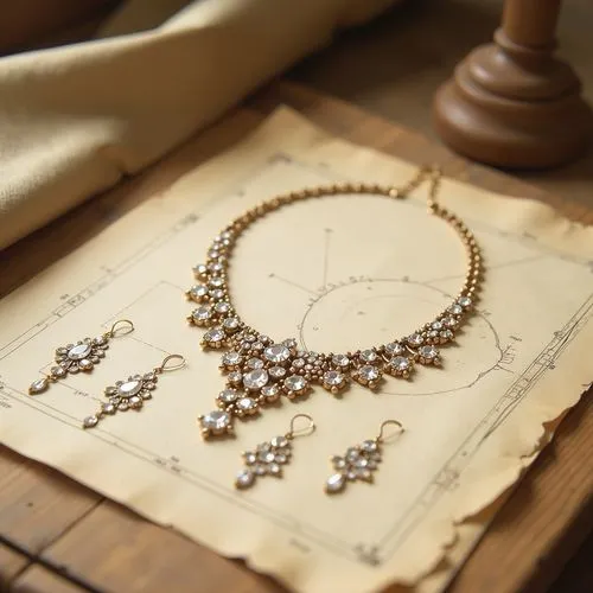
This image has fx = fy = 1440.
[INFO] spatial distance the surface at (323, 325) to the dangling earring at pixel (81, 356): 12.1 cm
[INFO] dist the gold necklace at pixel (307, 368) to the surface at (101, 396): 9.9 cm
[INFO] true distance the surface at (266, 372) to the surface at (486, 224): 17.2 cm
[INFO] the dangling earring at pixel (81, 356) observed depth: 69.9 cm
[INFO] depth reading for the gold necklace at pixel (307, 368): 69.2 cm
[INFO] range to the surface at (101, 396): 68.2 cm
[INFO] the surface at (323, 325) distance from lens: 72.3 cm
